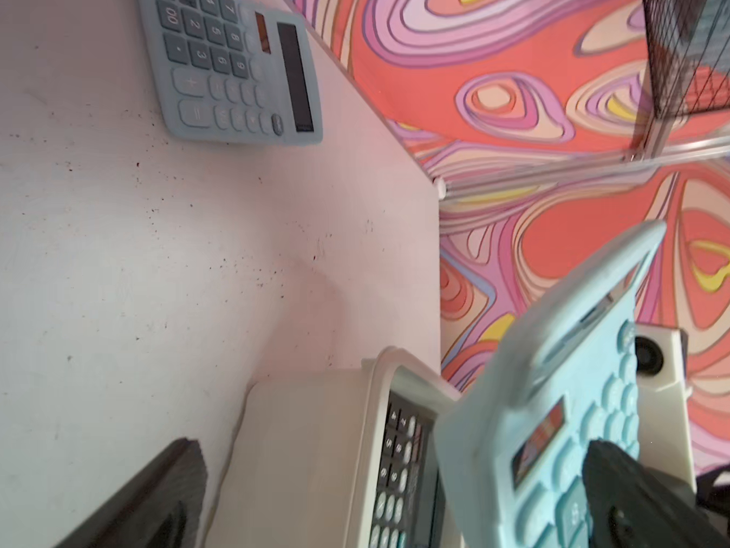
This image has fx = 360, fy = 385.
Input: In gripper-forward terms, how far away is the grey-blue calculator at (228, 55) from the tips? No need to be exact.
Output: 28 cm.
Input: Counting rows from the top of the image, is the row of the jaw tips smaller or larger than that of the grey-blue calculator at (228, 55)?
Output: Larger.
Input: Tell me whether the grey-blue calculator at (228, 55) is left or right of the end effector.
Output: Left.
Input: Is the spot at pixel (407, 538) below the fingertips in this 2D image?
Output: Yes.
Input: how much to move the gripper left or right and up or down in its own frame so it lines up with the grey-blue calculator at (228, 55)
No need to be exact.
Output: Left by 15 cm and up by 9 cm.
